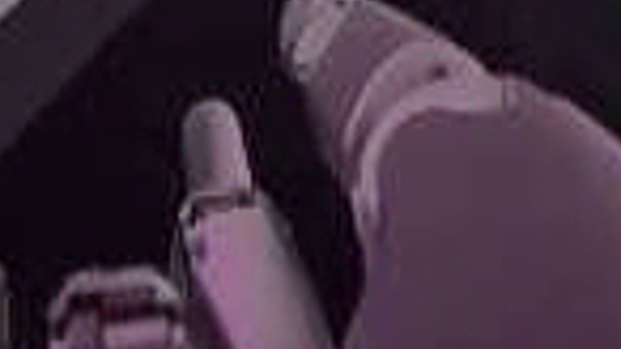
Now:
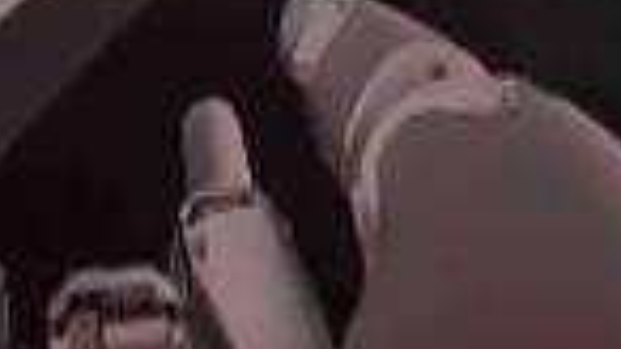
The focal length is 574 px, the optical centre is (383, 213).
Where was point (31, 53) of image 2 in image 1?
[30, 53]
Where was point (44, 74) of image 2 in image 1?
[42, 74]
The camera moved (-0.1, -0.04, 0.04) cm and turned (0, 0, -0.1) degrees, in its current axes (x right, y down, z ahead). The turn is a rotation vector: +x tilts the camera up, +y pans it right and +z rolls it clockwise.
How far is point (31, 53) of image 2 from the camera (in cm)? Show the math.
Same point in image 1: (30, 53)
Lens distortion: too large to triangulate
Depth ≈ 24.2 cm
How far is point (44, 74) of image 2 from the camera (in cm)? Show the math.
Same point in image 1: (42, 74)
Lens distortion: too large to triangulate
Depth ≈ 26.6 cm
